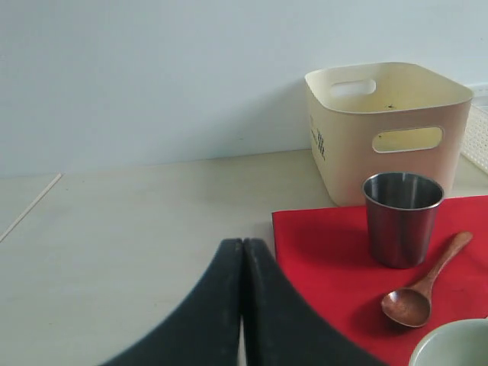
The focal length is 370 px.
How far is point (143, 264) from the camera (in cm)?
44.6
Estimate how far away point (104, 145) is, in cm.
67.6
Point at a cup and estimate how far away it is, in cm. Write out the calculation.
Position in the image: (402, 217)
Edges: (402, 172), (402, 268)
Span in the image = 268 - 172 = 96 px
Actual span ≈ 9.6 cm
Distance = focal length * actual span / span in the image = 370 * 9.6 / 96 = 37.0 cm
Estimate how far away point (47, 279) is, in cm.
44.0
